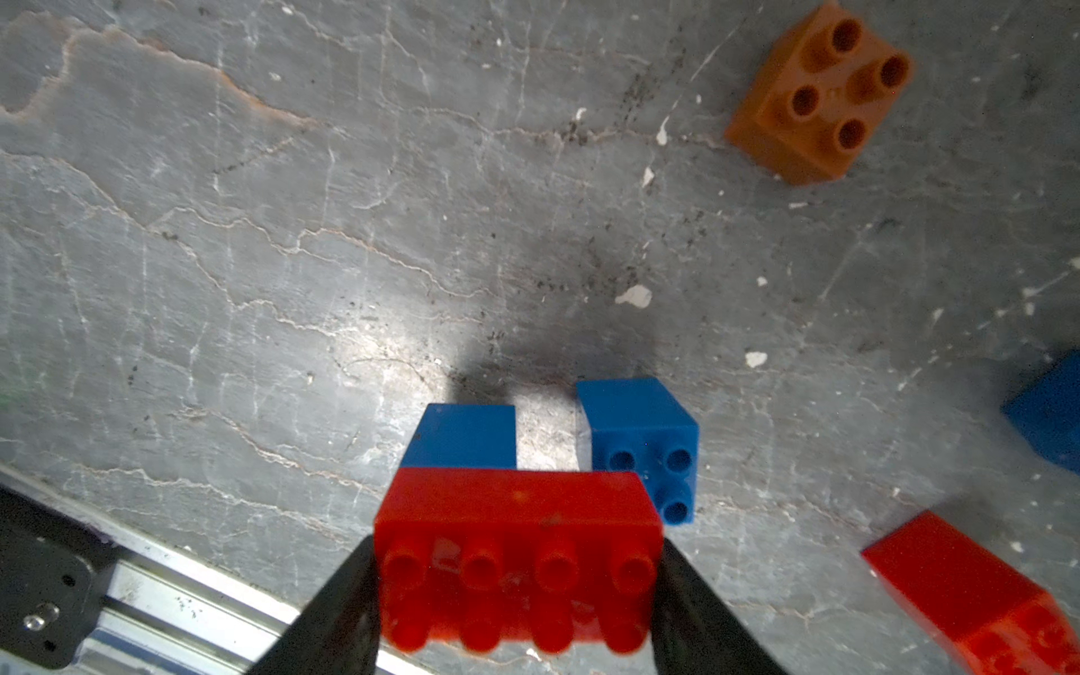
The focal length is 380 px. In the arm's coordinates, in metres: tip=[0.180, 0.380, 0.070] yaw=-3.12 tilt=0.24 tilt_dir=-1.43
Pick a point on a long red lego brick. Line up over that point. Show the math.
Long red lego brick: at (517, 527)
Going straight down, the gripper lands at: (522, 554)
Offset right in the image ≈ -0.001 m
Offset up in the image ≈ 0.016 m
Image right, in the arm's axes = (cos(yaw), sin(yaw)) = (cos(-3.12), sin(-3.12)) = (-1.000, -0.022)
Image up, in the arm's axes = (-sin(yaw), cos(yaw)) = (0.022, -1.000)
Move = offset right × image right + offset up × image up = -0.001 × (-1.000, -0.022) + 0.016 × (0.022, -1.000) = (0.001, -0.016) m
Goal = tip + move = (0.180, 0.380) + (0.001, -0.016) = (0.181, 0.364) m
Length of the move = √(0.001² + (-0.016)²) = 0.016 m
Lined up to begin with (within 0.02 m)? 0.016 < 0.02, so yes
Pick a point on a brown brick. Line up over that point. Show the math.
Brown brick: at (818, 93)
Going straight down, the gripper lands at: (522, 554)
Offset right in the image ≈ 0.078 m
Offset up in the image ≈ 0.108 m
Image right, in the arm's axes = (cos(yaw), sin(yaw)) = (cos(-3.12), sin(-3.12)) = (-1.000, -0.022)
Image up, in the arm's axes = (-sin(yaw), cos(yaw)) = (0.022, -1.000)
Move = offset right × image right + offset up × image up = 0.078 × (-1.000, -0.022) + 0.108 × (0.022, -1.000) = (-0.076, -0.110) m
Goal = tip + move = (0.180, 0.380) + (-0.076, -0.110) = (0.104, 0.270) m
Length of the move = √((-0.076)² + (-0.110)²) = 0.134 m
Lined up to begin with (within 0.02 m)? 0.134 ≥ 0.02, so no
